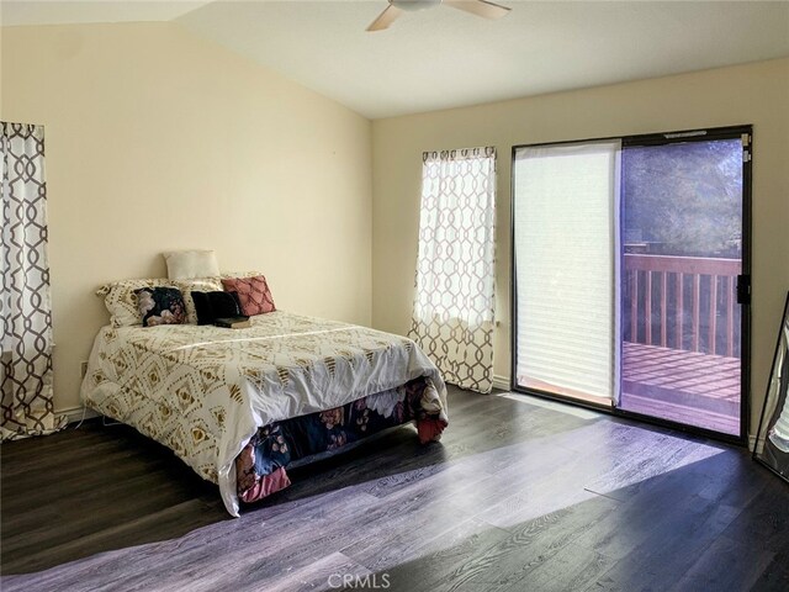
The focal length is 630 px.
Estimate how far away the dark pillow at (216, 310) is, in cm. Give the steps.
Endpoints: (194, 308), (242, 308)
True size ≈ 33.4 cm
Apparent size = 242 - 194 = 48 px
Depth = focal length × true size / apparent size = 630 × 33.4 / 48 = 438.4 cm
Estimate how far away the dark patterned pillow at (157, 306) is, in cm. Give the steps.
Endpoints: (137, 306), (185, 306)
True size ≈ 33.4 cm
Apparent size = 185 - 137 = 48 px
Depth = focal length × true size / apparent size = 630 × 33.4 / 48 = 438.4 cm
